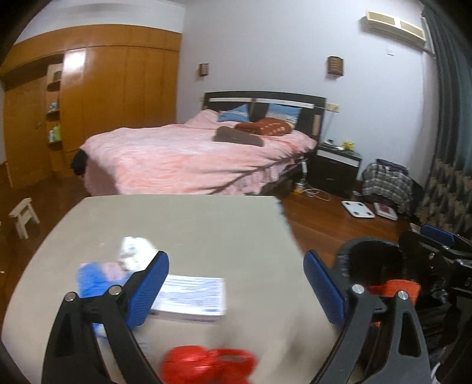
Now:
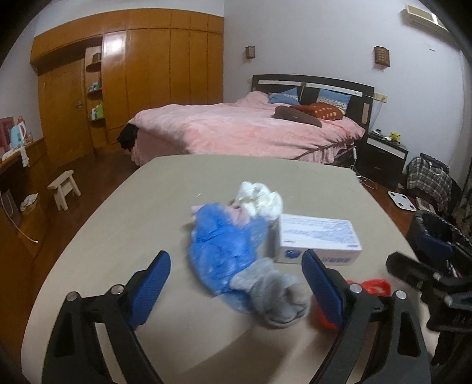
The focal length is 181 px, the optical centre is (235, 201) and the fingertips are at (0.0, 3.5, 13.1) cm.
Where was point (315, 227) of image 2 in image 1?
[175, 288]
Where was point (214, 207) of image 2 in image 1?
[92, 267]
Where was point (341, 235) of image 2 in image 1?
[201, 298]
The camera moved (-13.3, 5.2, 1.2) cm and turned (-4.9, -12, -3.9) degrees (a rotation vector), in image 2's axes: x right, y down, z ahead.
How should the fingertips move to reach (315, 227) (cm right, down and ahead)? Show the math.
Same point in image 1: (175, 288)
Lens distortion: too large to triangulate
Estimated depth ≈ 20.1 cm
Right of the camera ≈ 9.6 cm
Down from the camera ≈ 3.1 cm
From the fingertips = (right, down, depth) - fingertips = (9.6, 3.1, 20.1) - (0.0, 3.5, 13.1) = (9.6, -0.4, 7.0) cm
Between the fingers? no
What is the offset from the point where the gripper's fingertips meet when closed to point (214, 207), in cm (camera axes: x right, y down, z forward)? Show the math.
Same point in image 1: (92, 267)
Lens distortion: too large to triangulate
Estimated depth ≈ 20.3 cm
Right of the camera = (x - centre x) * depth / focal length = (214 - 235) * 20.3 / 181 = -2.4 cm
Down from the camera = (y - centre y) * depth / focal length = (207 - 201) * 20.3 / 181 = 0.7 cm
From the fingertips = (right, down, depth) - fingertips = (-2.4, 0.7, 20.3) - (0.0, 3.5, 13.1) = (-2.4, -2.8, 7.2) cm
Between the fingers? no
